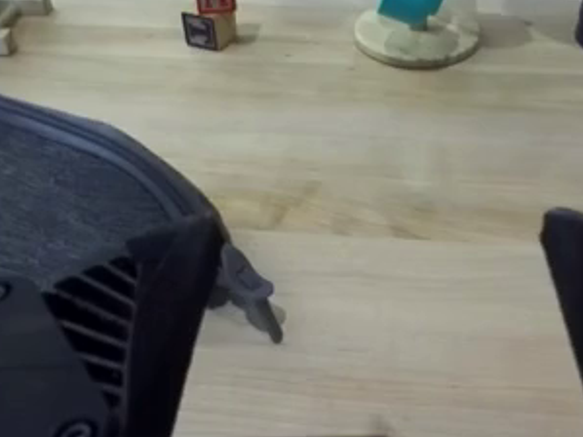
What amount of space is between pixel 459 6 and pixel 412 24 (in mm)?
113

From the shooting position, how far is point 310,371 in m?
0.34

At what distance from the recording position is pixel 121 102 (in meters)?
0.52

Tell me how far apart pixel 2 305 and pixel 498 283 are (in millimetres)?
276

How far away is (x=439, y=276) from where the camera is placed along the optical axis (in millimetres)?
376

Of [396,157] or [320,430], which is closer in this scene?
[320,430]

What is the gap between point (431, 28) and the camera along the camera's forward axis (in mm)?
548

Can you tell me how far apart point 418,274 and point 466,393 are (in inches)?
2.93

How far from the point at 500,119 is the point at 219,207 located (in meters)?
0.20

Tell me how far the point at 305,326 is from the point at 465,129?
189mm

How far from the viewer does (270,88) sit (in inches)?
20.49

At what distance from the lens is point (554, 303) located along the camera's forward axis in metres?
0.35

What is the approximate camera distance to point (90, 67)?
55.8 cm

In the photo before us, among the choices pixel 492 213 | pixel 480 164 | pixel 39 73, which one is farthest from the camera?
pixel 39 73

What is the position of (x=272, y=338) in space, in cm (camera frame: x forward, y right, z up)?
(35.3, -0.9, -5.8)

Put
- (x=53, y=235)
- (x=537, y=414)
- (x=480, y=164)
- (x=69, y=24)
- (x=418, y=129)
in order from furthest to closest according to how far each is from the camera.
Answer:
(x=69, y=24), (x=418, y=129), (x=480, y=164), (x=53, y=235), (x=537, y=414)

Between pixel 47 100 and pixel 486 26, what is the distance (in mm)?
342

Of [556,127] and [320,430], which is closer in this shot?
[320,430]

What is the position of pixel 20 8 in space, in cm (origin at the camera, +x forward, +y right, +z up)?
(62.3, -22.6, 17.8)

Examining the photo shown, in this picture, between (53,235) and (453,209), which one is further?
(453,209)

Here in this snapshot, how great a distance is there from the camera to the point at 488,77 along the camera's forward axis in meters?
0.51

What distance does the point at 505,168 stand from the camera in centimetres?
43.4

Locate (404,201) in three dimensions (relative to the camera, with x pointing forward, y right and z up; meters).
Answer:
(0.419, 0.067, 0.010)
